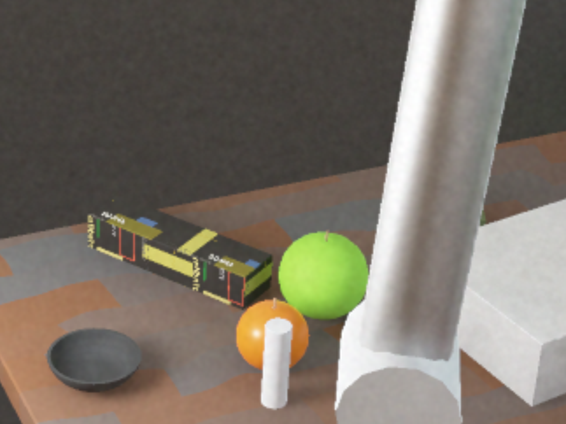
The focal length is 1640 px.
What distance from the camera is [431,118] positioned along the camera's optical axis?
97.2 cm

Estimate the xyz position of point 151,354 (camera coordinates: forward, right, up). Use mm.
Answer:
(1429, -115, -125)

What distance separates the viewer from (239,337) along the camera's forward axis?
1.40m

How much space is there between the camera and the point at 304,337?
139.9 centimetres

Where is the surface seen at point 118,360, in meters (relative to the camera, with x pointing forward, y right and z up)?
(1.409, -0.142, -0.127)

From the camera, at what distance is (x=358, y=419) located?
107.0cm

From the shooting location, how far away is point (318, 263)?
1447 mm

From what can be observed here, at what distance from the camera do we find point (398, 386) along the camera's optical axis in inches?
41.49

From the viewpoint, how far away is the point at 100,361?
140.9cm

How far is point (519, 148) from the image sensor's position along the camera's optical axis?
1.79 metres

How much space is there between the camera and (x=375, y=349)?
1065mm
